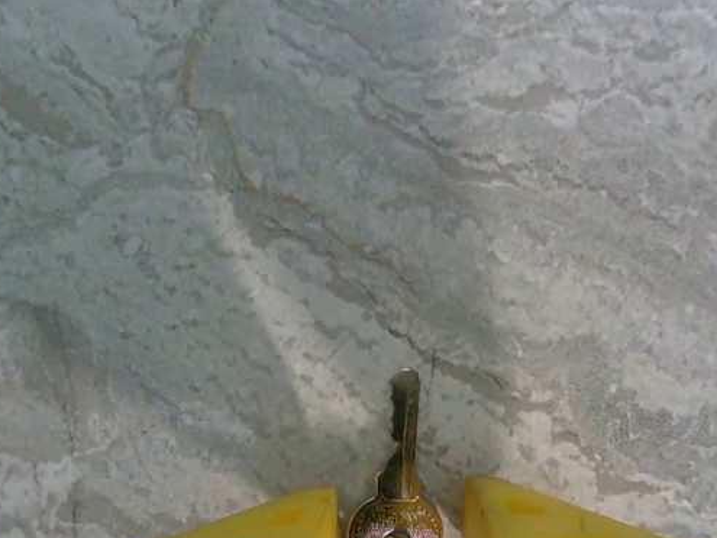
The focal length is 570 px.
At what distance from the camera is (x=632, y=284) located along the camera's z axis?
8.7 cm

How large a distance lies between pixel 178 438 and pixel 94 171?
47 mm

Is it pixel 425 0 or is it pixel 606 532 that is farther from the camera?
pixel 425 0

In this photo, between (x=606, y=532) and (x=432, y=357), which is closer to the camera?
(x=606, y=532)

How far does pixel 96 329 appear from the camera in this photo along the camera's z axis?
9.9 cm

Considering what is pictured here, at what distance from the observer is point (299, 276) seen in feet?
0.31

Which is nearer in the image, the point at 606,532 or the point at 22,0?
the point at 606,532

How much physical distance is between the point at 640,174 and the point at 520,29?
2.9cm

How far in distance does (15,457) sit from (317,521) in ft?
0.20

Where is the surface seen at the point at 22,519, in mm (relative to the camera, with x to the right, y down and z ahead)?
(-60, 45, 102)

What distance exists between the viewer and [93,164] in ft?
0.32

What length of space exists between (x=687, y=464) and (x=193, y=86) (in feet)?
0.33

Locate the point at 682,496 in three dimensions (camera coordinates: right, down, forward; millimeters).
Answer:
(53, 37, 87)

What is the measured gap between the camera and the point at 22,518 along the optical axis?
0.10m

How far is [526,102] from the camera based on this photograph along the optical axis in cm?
8.8

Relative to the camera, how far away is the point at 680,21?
0.09 metres

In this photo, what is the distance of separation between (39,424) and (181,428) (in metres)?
0.03

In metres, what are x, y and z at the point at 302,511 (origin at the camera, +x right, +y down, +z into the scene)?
(-0.008, 0.035, 0.080)

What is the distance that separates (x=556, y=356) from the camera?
0.09m

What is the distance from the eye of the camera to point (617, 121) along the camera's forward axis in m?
0.09

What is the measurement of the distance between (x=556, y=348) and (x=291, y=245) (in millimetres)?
46
